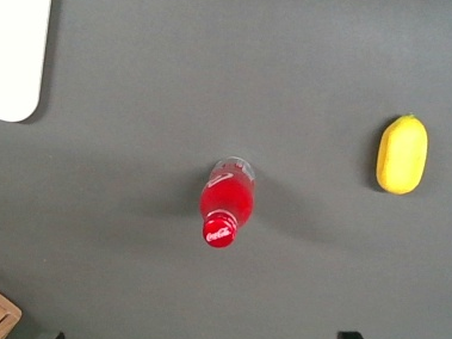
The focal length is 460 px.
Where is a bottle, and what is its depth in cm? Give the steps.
Location: (228, 191)
Endpoints: (200, 199), (252, 205)
Apparent size = √((252 - 200)² + (205 - 199)²) = 52 px
Physical size ≈ 5.2 cm
Distance = focal length · physical size / apparent size = 460 · 5.2 / 52 = 46.0 cm
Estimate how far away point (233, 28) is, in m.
0.508
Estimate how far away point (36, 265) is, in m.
0.596
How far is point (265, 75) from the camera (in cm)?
51.8
